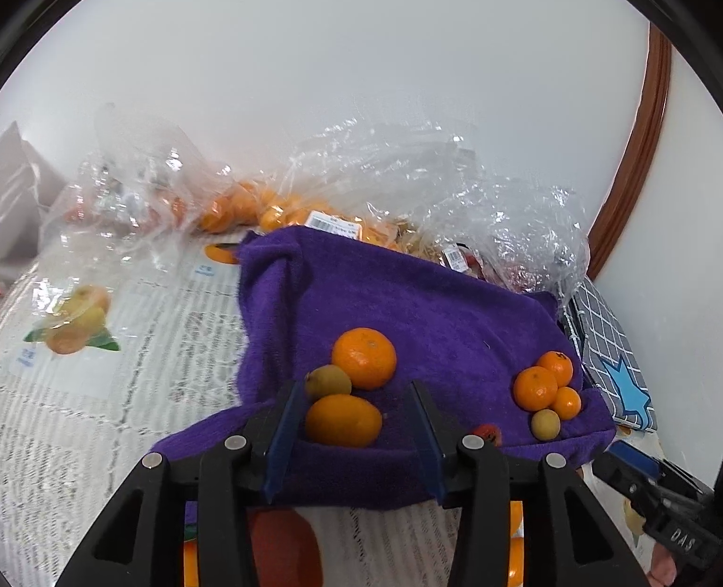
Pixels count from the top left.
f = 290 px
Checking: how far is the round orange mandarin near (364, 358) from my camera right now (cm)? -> 16.8
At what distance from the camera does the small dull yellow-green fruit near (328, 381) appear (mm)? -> 150
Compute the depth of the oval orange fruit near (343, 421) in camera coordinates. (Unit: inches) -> 5.1
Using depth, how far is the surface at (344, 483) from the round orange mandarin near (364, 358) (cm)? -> 7.6
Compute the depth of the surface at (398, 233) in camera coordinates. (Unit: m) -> 0.345
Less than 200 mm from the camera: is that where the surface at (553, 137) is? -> nope
